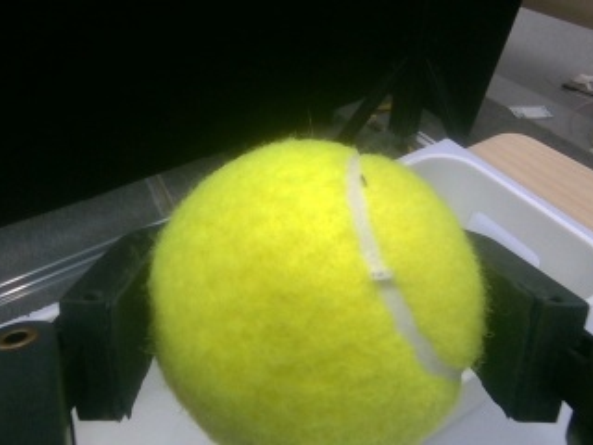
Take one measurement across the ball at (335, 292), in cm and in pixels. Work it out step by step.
Physical size ≈ 6.1 cm
Edge pixels: (151, 292), (484, 292)
Size in pixels = 484 - 151 = 333 px
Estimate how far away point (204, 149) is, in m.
1.18
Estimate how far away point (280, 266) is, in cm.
6.1
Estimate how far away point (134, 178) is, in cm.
112.3
